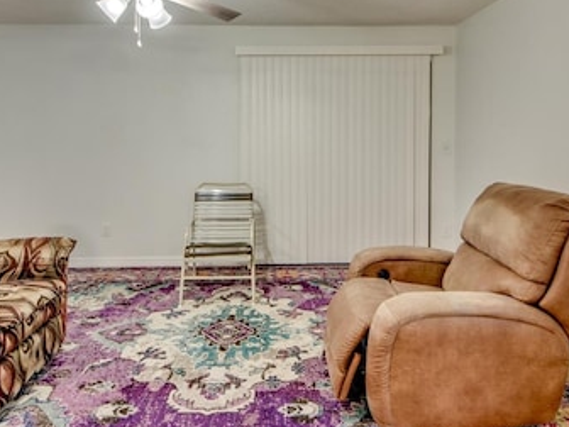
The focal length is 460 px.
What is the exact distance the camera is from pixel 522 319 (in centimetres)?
180

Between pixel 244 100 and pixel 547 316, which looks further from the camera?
pixel 244 100

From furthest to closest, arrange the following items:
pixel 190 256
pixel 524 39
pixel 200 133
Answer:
pixel 200 133 > pixel 190 256 > pixel 524 39

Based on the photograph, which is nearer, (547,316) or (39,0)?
(547,316)

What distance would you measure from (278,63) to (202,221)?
5.24 ft

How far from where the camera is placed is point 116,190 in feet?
14.2

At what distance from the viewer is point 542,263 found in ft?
6.03

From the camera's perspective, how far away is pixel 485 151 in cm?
360

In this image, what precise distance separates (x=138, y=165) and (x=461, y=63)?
312cm

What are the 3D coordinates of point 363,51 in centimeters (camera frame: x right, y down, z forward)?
(73, -148, 398)

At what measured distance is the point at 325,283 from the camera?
3.86 m

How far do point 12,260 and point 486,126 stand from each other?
11.1 feet

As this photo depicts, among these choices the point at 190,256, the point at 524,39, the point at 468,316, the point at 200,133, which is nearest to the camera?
the point at 468,316

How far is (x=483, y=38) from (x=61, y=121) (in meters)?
3.76

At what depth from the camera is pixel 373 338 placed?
73.4 inches

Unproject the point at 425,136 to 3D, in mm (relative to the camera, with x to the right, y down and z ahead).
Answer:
(1335, -733, 4136)

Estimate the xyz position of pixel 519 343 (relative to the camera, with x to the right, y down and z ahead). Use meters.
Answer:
(0.93, 0.50, 1.81)

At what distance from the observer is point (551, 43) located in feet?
8.53

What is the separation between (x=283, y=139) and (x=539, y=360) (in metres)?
2.87

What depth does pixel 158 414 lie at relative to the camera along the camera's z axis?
2.19 meters

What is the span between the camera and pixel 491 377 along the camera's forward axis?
6.07ft

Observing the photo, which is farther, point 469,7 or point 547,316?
point 469,7

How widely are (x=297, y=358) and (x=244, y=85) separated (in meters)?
2.48
